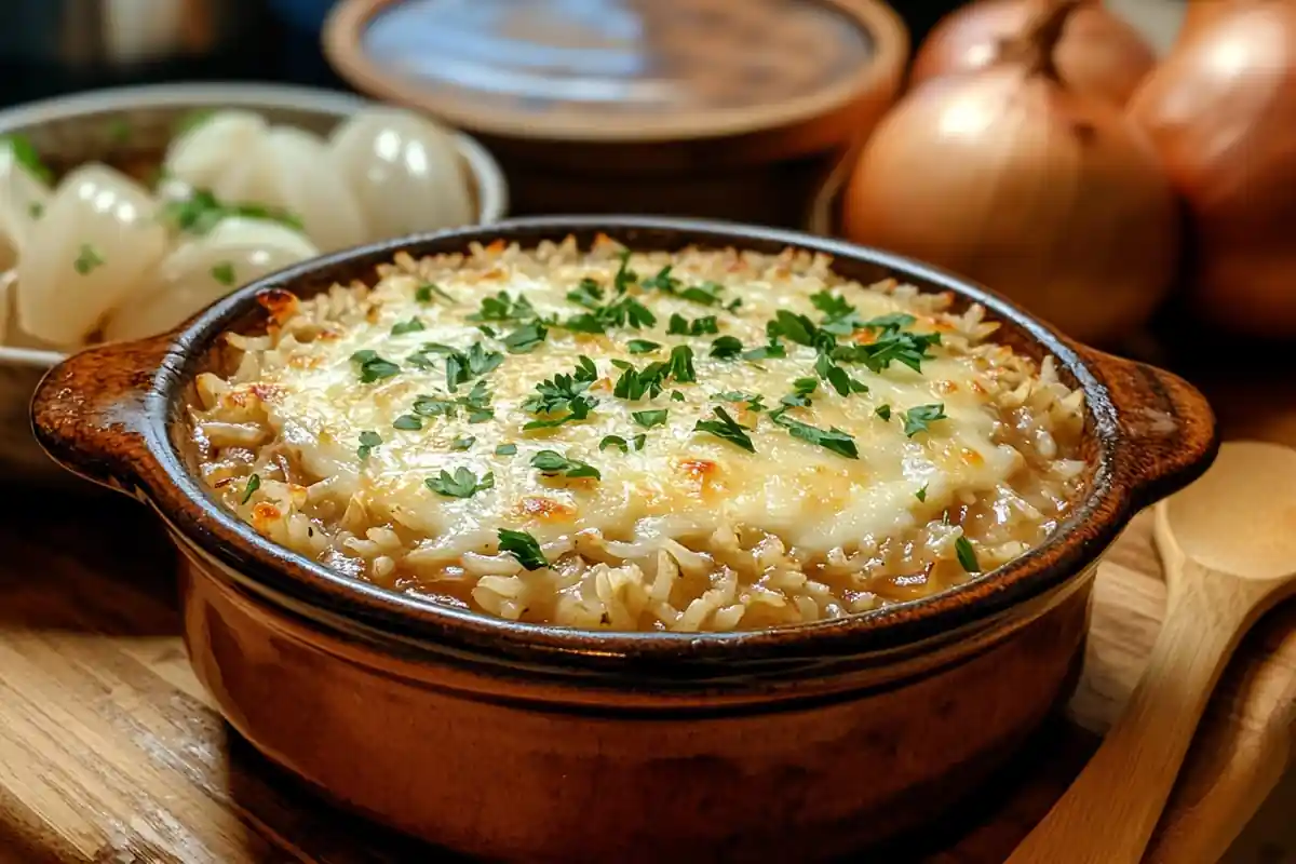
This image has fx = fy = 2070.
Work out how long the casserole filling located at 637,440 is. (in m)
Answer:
~0.159 metres
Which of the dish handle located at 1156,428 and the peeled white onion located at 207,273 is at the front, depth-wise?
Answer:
the dish handle
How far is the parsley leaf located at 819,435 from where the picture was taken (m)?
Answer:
~0.369 metres
